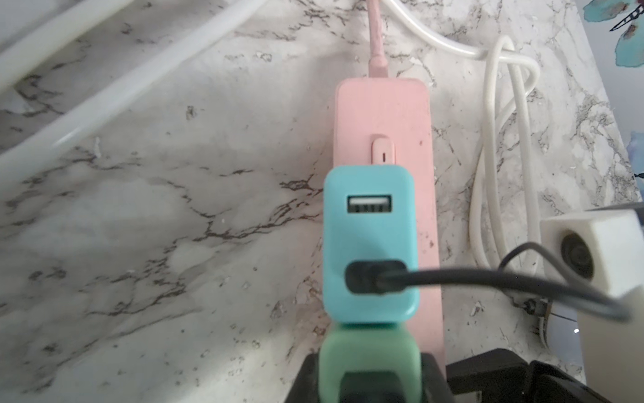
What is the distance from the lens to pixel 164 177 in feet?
0.417

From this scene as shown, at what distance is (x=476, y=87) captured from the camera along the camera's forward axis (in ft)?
0.733

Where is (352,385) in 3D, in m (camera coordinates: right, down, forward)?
(0.007, 0.038, 0.070)

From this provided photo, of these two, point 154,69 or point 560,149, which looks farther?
point 560,149

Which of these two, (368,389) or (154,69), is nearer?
(368,389)

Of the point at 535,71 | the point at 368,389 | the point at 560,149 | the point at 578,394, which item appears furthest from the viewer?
the point at 560,149

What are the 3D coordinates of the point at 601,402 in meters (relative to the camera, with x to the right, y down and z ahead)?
(0.100, 0.067, 0.099)

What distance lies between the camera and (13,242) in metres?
0.108

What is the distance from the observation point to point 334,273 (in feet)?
0.252

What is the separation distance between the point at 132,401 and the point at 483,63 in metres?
0.282

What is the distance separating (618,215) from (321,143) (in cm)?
12.3

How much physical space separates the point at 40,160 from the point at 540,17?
0.407 m

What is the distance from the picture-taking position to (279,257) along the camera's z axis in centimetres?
14.1

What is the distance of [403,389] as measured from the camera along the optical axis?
0.070 m

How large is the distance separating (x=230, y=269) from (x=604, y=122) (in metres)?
0.438

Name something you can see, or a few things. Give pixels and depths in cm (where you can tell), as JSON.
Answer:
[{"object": "green charger", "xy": [369, 354], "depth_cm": 7.3}, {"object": "pink power strip", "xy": [393, 116], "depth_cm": 11.9}, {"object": "teal charger", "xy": [369, 245]}]

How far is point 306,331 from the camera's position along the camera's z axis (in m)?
0.141

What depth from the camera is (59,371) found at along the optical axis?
0.108 meters
